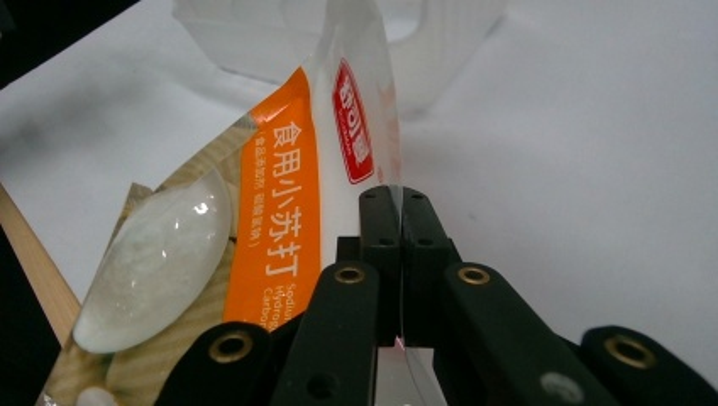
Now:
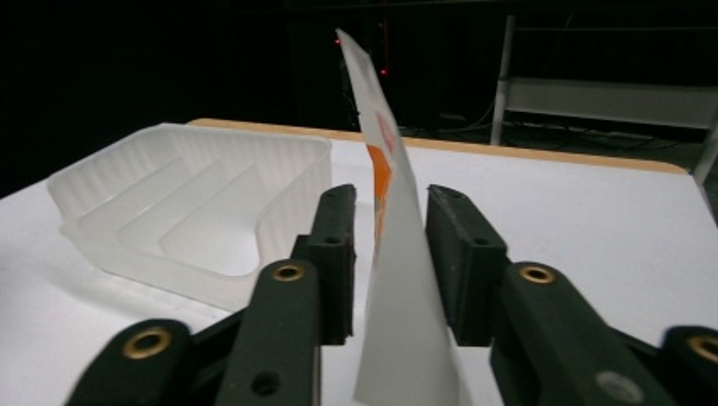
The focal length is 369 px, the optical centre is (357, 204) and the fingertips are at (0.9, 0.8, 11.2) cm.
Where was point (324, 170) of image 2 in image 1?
out of view
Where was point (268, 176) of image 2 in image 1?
out of view
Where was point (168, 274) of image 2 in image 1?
[292, 55]
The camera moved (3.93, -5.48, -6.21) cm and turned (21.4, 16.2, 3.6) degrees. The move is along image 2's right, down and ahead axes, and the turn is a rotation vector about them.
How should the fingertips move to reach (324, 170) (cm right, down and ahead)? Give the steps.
Match in image 1: out of view, so can't triangulate
Depth: about 31.0 cm
Right of the camera = (x - centre x) * depth / focal length = (324 - 357) * 31.0 / 369 = -2.8 cm
Down from the camera = (y - centre y) * depth / focal length = (170 - 204) * 31.0 / 369 = -2.9 cm
From the fingertips = (right, down, depth) - fingertips = (-2.8, -2.9, 31.0) - (0.9, 0.8, 11.2) = (-3.7, -3.7, 19.8) cm
Between the fingers? no
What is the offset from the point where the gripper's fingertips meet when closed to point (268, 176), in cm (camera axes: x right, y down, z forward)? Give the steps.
Match in image 1: out of view, so can't triangulate
Depth: about 36.2 cm
Right of the camera = (x - centre x) * depth / focal length = (268 - 357) * 36.2 / 369 = -8.7 cm
Down from the camera = (y - centre y) * depth / focal length = (176 - 204) * 36.2 / 369 = -2.7 cm
From the fingertips = (right, down, depth) - fingertips = (-8.7, -2.7, 36.2) - (0.9, 0.8, 11.2) = (-9.6, -3.5, 25.0) cm
Between the fingers? no
